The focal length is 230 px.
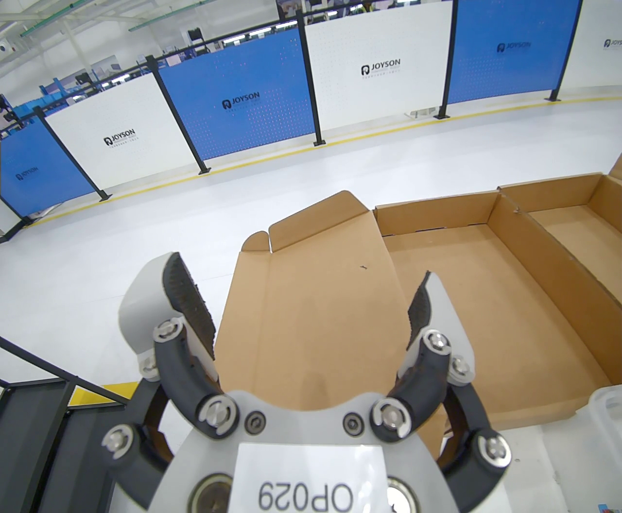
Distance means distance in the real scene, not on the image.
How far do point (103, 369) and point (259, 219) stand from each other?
1330 millimetres

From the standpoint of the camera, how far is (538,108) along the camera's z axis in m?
2.197

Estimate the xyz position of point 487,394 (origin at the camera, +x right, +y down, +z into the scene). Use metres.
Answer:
(0.201, 0.144, 0.238)

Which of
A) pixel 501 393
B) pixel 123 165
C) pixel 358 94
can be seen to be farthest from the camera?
pixel 123 165

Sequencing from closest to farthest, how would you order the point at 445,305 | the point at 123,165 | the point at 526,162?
the point at 445,305
the point at 526,162
the point at 123,165

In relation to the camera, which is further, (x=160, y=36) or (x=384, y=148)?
(x=160, y=36)

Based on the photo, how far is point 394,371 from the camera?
224 mm

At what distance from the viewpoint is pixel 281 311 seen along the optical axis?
0.343 meters

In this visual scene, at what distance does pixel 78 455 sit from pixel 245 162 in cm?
273.1

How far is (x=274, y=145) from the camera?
9.122 ft

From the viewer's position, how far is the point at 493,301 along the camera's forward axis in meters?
0.311

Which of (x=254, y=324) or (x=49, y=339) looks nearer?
(x=254, y=324)

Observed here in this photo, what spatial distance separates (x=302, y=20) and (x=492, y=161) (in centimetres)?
192.3

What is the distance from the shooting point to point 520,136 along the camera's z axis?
6.154 ft

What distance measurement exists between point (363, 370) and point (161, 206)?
269.6cm

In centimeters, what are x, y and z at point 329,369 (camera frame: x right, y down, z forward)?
(3.0, 11.9, 25.6)

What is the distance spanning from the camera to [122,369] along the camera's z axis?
3.731ft

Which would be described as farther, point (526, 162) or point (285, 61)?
point (285, 61)

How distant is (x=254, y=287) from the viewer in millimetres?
396

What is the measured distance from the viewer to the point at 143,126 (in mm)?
2493

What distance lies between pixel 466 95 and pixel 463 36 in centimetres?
55.4

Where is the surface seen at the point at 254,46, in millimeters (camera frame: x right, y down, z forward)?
(-435, -1978, 2031)

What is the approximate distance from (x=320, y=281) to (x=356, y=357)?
130mm
